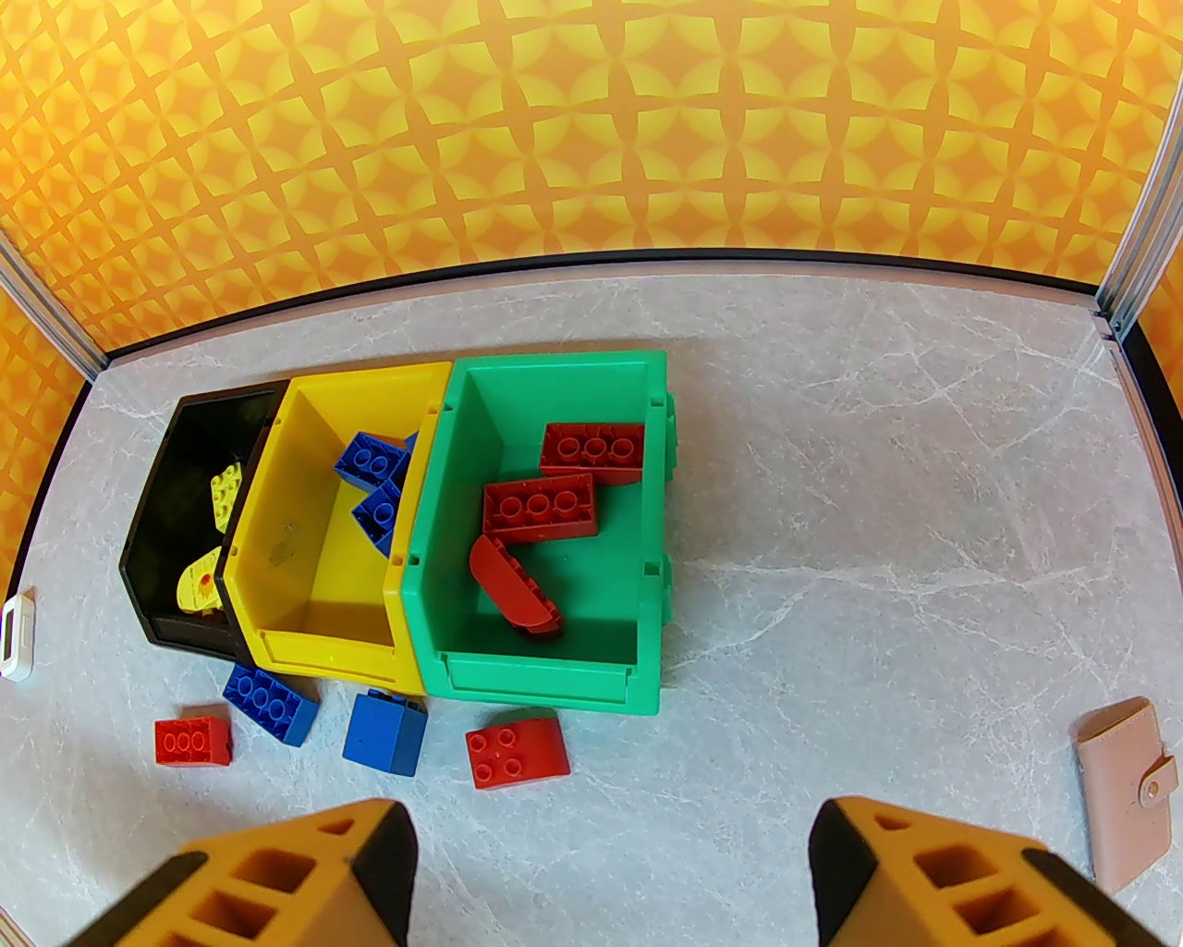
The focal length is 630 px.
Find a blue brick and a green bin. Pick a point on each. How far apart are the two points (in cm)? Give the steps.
Blue brick: pixel (384, 738), depth ~ 29.8 cm
Green bin: pixel (610, 584), depth ~ 34.8 cm
Gap across the image ~ 14.4 cm
Depth gap = 34.8 - 29.8 = 5.0 cm
Straight-line distance = sqrt(gap across the image**2 + depth gap**2) = sqrt(14.4**2 + 5.0**2) = 15.2 cm
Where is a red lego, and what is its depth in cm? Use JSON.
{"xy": [523, 751], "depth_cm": 29.8}
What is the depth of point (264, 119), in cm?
36.2
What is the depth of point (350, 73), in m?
0.34
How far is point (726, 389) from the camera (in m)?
0.40
